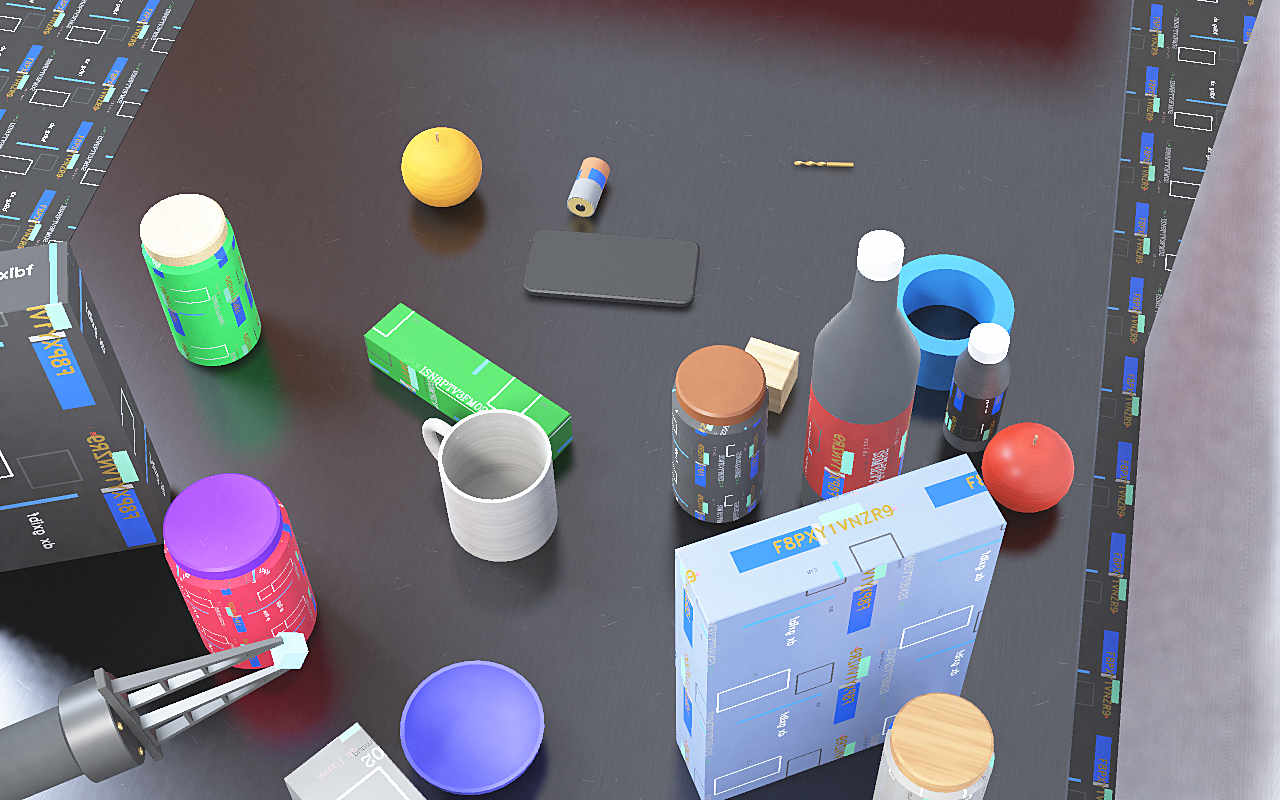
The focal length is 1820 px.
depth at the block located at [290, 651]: 4 feet.
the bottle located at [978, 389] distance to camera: 5 feet.
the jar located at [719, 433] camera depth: 4 feet.
